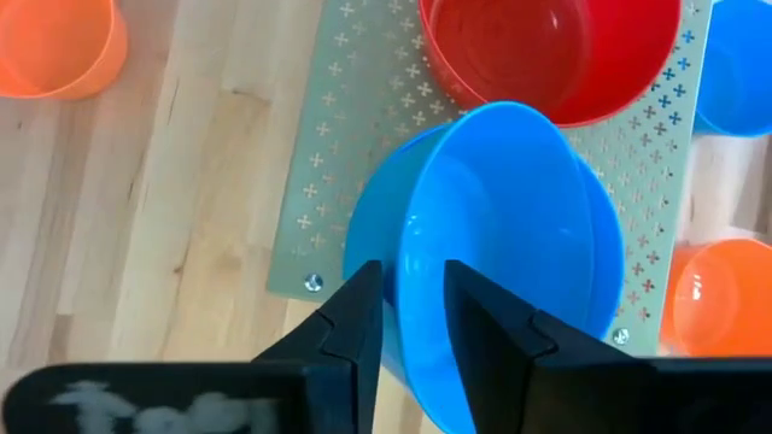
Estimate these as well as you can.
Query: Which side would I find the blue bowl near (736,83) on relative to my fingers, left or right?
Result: right
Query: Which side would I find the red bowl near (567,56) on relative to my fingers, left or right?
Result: right
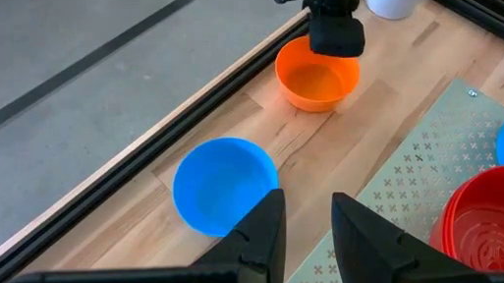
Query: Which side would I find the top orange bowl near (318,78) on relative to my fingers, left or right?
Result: right
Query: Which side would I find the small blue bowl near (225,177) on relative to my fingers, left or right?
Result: left
